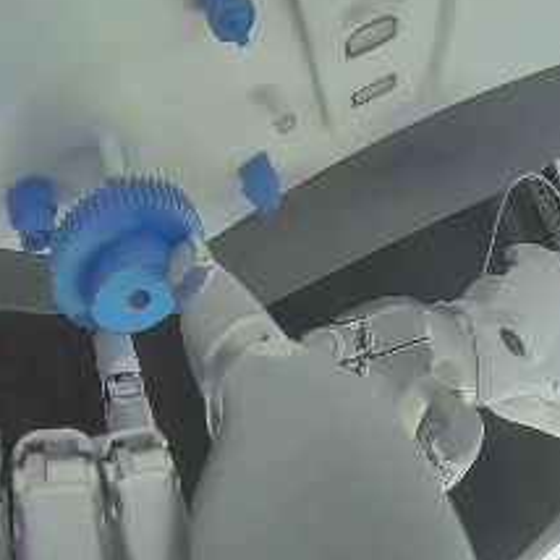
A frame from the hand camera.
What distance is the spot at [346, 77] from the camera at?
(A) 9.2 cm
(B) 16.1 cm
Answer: (B)
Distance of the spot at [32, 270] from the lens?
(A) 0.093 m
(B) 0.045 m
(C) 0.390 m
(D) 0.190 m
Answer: (D)
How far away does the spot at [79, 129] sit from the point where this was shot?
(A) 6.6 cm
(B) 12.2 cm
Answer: (B)
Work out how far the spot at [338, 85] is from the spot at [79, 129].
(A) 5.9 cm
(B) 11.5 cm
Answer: (B)
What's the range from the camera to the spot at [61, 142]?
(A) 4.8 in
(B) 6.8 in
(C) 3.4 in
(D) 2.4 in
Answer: (A)
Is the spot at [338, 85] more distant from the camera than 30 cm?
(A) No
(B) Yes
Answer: (A)
